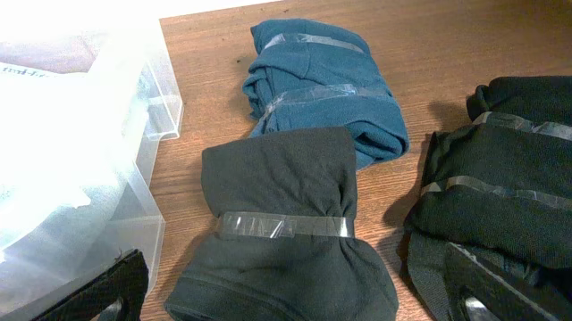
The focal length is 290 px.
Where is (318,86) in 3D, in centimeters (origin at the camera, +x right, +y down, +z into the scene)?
(3.2, -6.7, 26.6)

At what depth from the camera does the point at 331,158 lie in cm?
20.2

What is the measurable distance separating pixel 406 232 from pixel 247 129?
7.40 inches

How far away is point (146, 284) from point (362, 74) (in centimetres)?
25.3

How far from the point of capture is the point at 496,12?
0.458 metres

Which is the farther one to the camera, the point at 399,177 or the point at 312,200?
the point at 399,177

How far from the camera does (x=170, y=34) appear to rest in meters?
0.489

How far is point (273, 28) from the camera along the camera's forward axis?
31.0 cm

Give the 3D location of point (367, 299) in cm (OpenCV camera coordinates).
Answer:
(4.9, 8.1, 16.7)

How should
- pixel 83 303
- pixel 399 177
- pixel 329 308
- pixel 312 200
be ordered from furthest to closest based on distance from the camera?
pixel 399 177, pixel 312 200, pixel 329 308, pixel 83 303

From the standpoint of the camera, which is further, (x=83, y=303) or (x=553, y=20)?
(x=553, y=20)

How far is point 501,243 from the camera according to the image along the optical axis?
0.172 meters

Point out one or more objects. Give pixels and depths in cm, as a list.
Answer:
- taped black roll (281, 224): 19.4 cm

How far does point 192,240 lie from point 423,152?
0.743 ft

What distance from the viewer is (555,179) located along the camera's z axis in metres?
0.197

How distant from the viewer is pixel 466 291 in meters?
0.070

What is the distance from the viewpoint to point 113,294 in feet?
0.245

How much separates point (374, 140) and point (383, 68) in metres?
0.187
